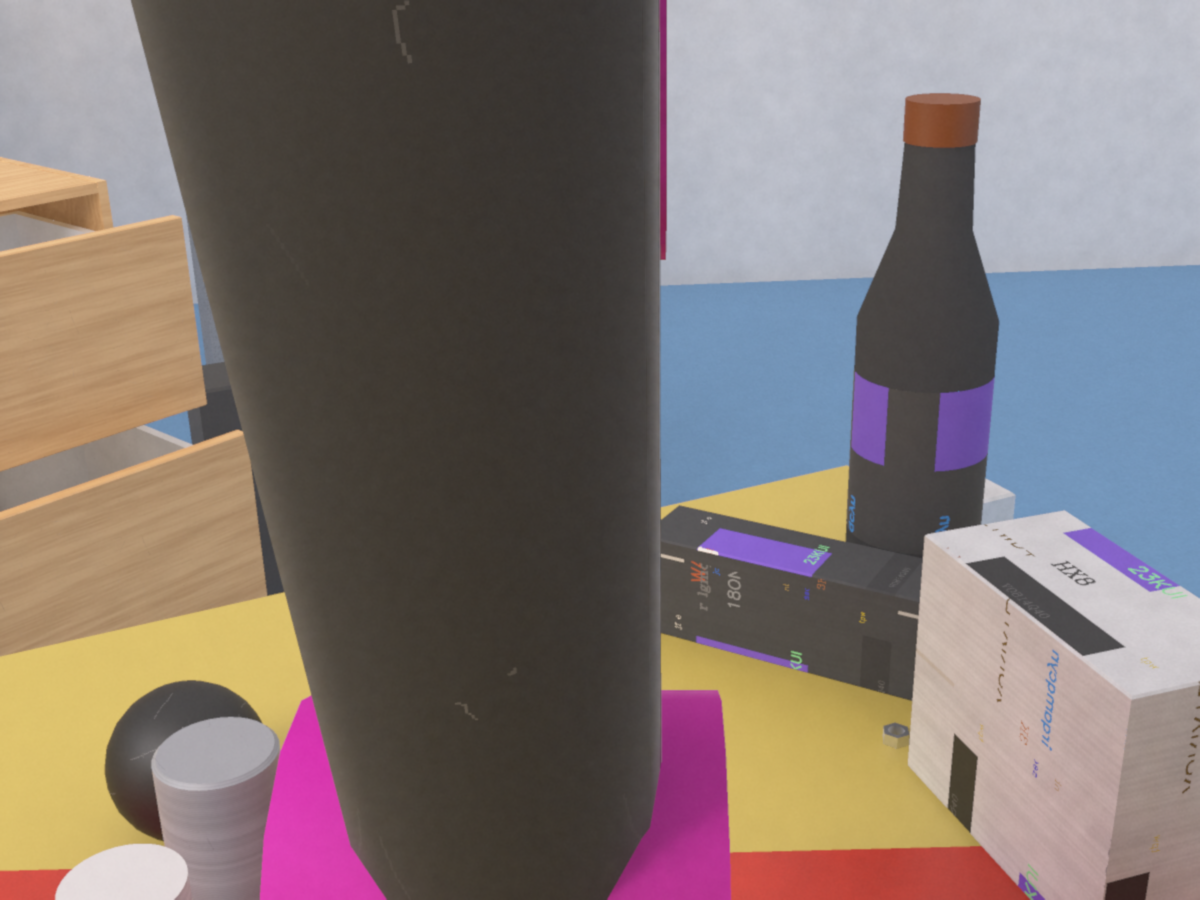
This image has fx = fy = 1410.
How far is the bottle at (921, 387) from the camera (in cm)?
59.4
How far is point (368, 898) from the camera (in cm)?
21.5
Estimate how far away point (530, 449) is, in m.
0.15
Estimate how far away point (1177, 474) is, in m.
2.66
